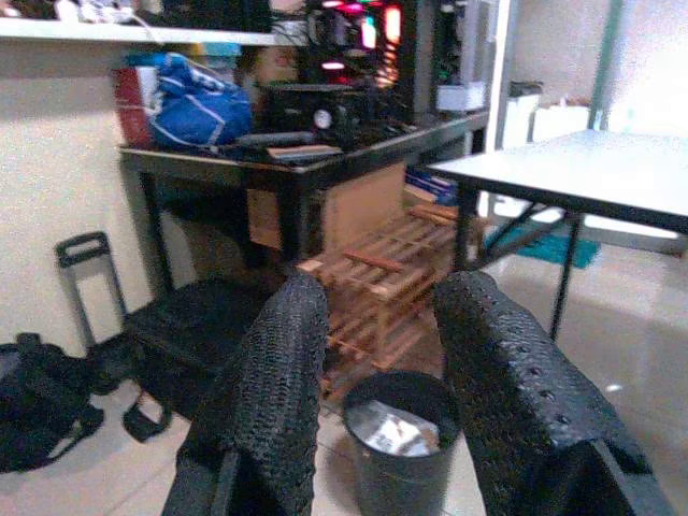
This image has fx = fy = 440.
Q1. Taking 270 centimeters as the threshold, is the spot at column 155, row 52 beyond it from the camera?
[A] No
[B] Yes
A1. [A] No

Q2. how far away is the bin at column 404, row 457 from the camera in this shot
[A] 78 centimeters
[B] 131 centimeters
A2. [A] 78 centimeters

Q3. Find the depth of the spot at column 101, row 342.
[A] 123 centimeters
[B] 257 centimeters
A3. [A] 123 centimeters

Q4. the spot at column 255, row 356 or the spot at column 133, row 324 nearer to camera
[A] the spot at column 133, row 324
[B] the spot at column 255, row 356
A4. [B] the spot at column 255, row 356

Q5. Which one is farther, camera-wise: the spot at column 340, row 233 or the spot at column 286, row 385?
[A] the spot at column 286, row 385
[B] the spot at column 340, row 233
A5. [B] the spot at column 340, row 233

